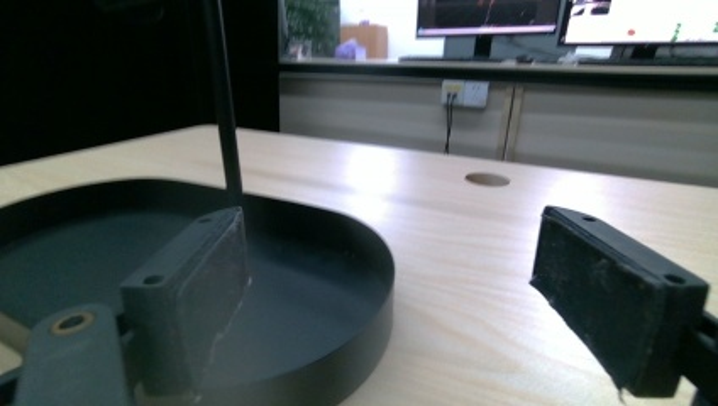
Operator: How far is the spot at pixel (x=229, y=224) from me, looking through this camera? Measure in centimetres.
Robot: 9.2
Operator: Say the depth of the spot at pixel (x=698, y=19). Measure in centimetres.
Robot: 123.5
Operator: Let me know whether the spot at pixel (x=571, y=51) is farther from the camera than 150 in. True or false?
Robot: False
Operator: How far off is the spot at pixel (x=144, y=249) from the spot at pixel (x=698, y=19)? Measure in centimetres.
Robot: 174.6
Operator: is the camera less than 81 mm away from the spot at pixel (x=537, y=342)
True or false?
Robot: False
